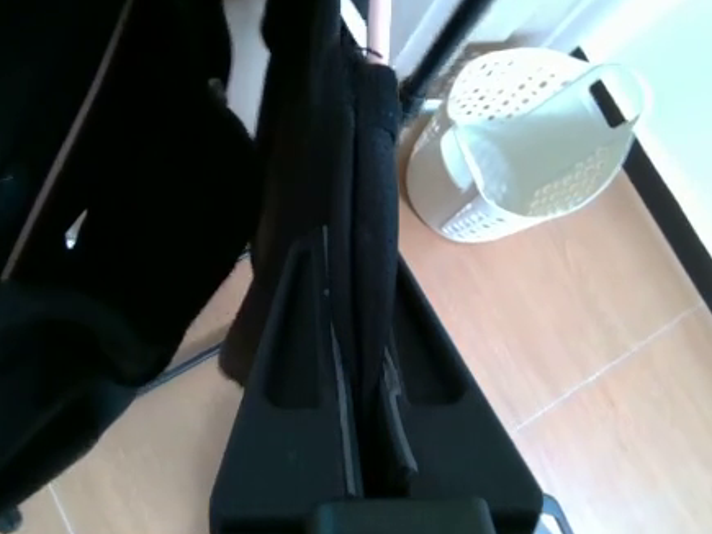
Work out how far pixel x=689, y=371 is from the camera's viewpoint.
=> Approximately 4.9 ft.
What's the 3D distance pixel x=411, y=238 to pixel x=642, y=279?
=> Approximately 2.2 ft.
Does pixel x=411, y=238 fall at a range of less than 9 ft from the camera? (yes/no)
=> Yes
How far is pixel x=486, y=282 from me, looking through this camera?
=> It's roughly 4.6 ft from the lens.
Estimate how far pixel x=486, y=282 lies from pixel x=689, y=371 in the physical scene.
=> Estimated: 2.0 ft.
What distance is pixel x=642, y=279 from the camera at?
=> Close to 5.0 ft.
